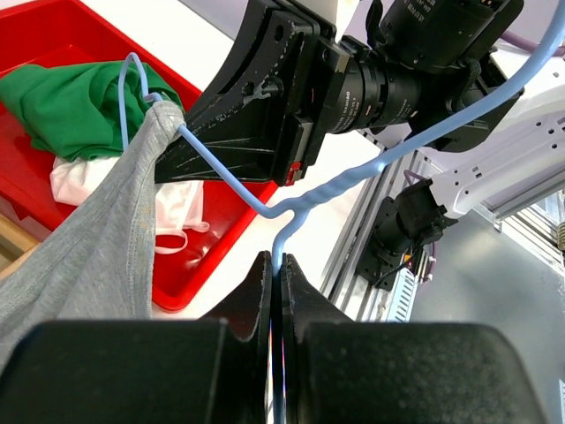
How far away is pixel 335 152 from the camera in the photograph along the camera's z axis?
709mm

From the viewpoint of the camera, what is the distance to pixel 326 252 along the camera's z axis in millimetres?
570

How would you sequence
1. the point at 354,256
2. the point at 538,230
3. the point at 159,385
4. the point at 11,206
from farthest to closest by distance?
the point at 538,230
the point at 354,256
the point at 11,206
the point at 159,385

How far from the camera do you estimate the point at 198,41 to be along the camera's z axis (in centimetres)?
70.5

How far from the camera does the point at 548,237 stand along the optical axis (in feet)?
2.86

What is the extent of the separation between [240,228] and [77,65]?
0.29 m

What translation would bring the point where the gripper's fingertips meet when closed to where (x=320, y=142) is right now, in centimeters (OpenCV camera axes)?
(2.5, -6.5, 7.0)

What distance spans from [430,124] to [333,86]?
12.0 centimetres

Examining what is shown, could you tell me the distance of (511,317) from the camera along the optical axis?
2.204 ft

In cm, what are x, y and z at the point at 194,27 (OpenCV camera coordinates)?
(-18.9, -39.7, 72.2)

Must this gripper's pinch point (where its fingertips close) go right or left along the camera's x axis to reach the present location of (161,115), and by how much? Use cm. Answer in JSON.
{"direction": "left", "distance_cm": 6.7}

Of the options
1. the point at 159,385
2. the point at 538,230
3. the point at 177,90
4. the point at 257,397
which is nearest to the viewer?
the point at 159,385

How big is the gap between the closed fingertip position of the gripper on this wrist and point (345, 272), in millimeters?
435

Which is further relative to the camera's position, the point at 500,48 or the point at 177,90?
the point at 177,90

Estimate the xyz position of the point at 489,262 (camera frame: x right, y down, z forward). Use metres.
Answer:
(0.440, 0.102, 0.729)

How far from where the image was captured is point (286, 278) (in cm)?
10.7

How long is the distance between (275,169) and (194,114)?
0.06 meters

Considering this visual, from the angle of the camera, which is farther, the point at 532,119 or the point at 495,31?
the point at 532,119

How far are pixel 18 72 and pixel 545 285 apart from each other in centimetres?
103.1

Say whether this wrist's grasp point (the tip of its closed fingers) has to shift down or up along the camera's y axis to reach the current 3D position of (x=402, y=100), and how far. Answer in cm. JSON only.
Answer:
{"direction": "up", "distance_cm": 10.2}

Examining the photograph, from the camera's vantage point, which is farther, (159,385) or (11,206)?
(11,206)

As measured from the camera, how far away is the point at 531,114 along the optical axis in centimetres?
30.9

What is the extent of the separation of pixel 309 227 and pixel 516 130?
1.067 ft

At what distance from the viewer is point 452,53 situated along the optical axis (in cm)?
21.7

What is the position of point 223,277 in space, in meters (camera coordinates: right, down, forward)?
(-0.083, 0.086, 0.476)

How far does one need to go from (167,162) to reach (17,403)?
0.19 metres

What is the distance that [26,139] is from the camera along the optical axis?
45.5 centimetres
